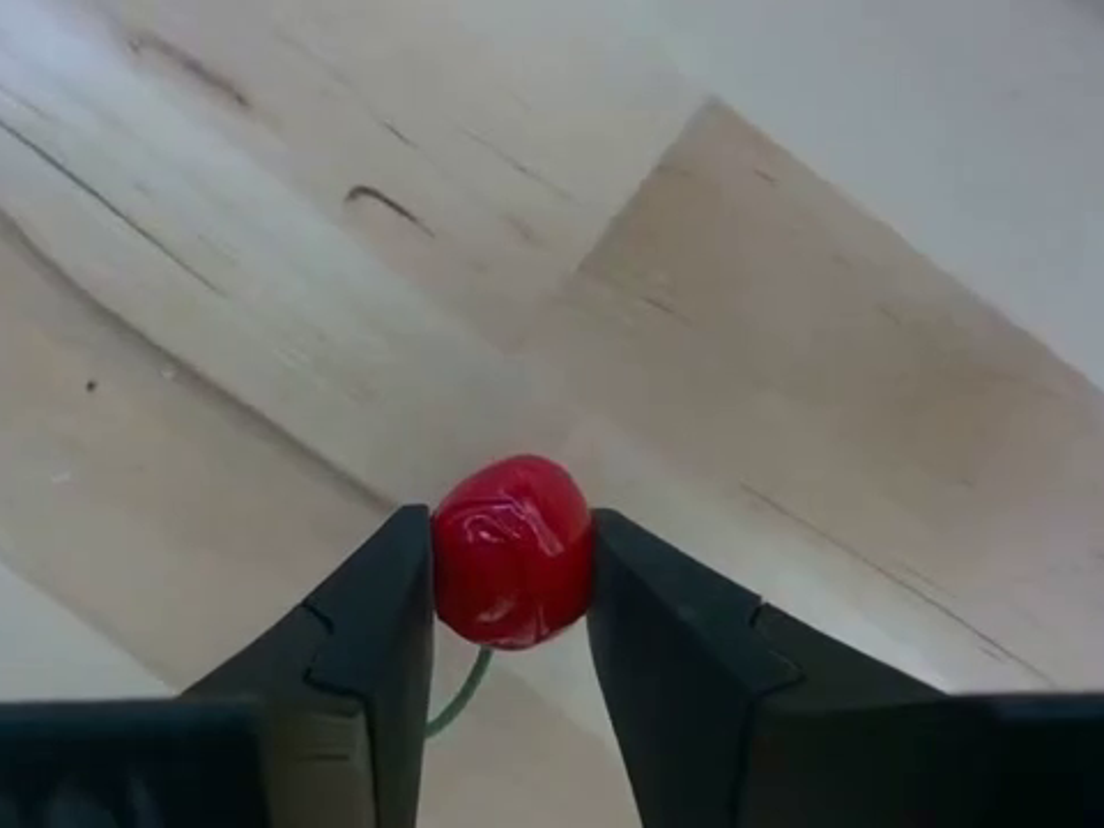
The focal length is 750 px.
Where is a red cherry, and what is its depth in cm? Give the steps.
Pixel: (511, 520)
Endpoints: (511, 458), (511, 649)
Size in the image = 649 - 458 = 191 px
Actual size ~ 2.5 cm
Depth = focal length * actual size / size in the image = 750 * 2.5 / 191 = 9.8 cm
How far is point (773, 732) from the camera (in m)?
0.056
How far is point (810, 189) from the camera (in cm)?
10.1
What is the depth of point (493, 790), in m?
0.133
